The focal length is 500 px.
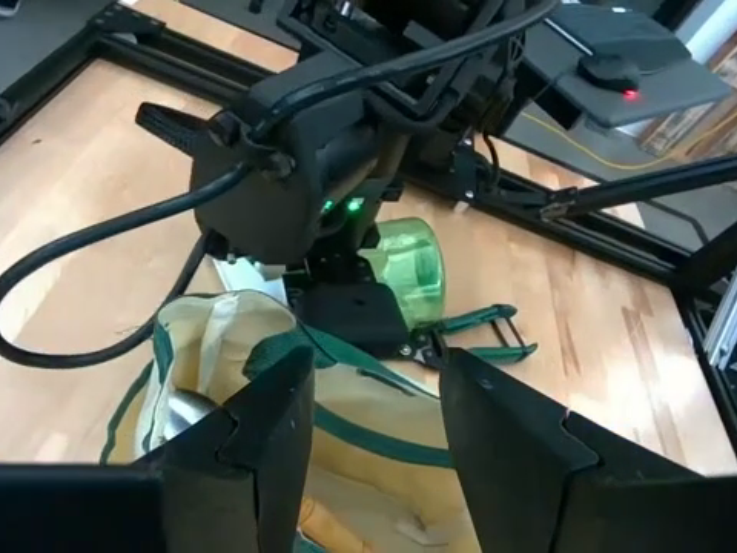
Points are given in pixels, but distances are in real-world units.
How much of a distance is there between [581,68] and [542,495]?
87.4 centimetres

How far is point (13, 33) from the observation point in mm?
1668

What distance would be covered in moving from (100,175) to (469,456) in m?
0.41

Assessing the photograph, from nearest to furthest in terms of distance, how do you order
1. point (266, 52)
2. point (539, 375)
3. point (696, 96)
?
point (539, 375)
point (266, 52)
point (696, 96)

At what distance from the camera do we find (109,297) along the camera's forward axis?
1.102ft

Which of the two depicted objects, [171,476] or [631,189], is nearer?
[171,476]

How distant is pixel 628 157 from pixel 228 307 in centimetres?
345.7

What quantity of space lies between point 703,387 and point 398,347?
0.43 m

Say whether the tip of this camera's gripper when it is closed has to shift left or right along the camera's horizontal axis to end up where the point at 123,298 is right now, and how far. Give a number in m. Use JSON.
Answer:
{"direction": "left", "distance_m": 0.175}

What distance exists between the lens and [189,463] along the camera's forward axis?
2.21 inches

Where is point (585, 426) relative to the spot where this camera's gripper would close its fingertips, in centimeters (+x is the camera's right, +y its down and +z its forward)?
(2.9, 0.1, -3.8)

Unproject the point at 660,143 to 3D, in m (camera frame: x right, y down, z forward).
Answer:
(1.887, -0.861, 3.365)

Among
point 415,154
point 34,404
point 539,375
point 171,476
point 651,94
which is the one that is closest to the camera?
point 171,476

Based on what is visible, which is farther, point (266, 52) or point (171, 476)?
point (266, 52)

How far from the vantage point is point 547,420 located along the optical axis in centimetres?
7.3

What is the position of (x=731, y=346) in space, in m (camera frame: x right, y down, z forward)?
(0.402, 0.078, 0.580)

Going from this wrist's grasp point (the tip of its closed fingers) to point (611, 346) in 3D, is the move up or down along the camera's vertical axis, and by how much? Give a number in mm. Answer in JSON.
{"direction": "down", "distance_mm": 52}

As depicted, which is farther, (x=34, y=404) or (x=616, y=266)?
(x=616, y=266)

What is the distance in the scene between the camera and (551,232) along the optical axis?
23.63 inches

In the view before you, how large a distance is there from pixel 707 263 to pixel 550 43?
444mm

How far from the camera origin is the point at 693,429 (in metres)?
0.50

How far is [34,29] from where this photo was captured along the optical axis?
1722 millimetres

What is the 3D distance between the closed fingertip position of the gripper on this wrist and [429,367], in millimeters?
310

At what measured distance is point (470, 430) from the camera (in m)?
0.09

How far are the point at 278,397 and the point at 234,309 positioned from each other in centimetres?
13.6

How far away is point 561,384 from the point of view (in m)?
0.46

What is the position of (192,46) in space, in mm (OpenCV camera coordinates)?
(-194, -253, 533)
